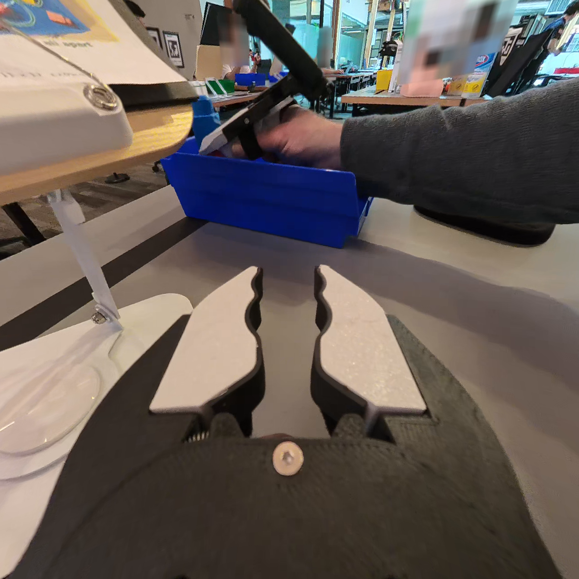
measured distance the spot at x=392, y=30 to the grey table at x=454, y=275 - 282.1 in
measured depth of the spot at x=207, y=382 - 2.7 in
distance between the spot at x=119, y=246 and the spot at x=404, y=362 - 15.6 in
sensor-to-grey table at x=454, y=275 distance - 11.3 in
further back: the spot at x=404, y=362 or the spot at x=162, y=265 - The spot at x=162, y=265
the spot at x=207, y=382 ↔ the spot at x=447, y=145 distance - 11.8 in
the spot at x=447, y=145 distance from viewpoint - 9.4 in
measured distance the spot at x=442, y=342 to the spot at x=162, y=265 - 12.7 in
